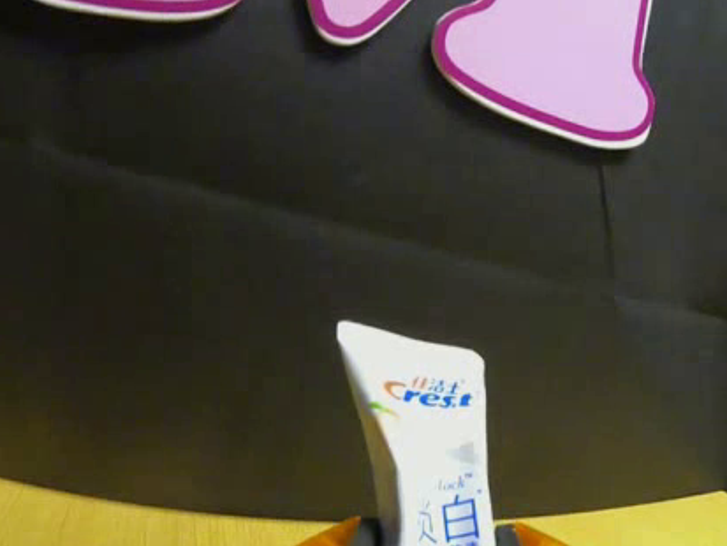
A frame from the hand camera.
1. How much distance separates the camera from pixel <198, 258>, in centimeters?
Roughly 26.6cm from the viewpoint.
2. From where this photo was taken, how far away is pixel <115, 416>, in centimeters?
I'd estimate 28.5cm.
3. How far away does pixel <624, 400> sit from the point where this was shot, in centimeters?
Somewhere near 35.6cm.
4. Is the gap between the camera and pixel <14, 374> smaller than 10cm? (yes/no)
No
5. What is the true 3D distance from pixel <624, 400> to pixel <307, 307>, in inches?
It's about 9.3in.
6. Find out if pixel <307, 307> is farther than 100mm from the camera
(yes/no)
Yes
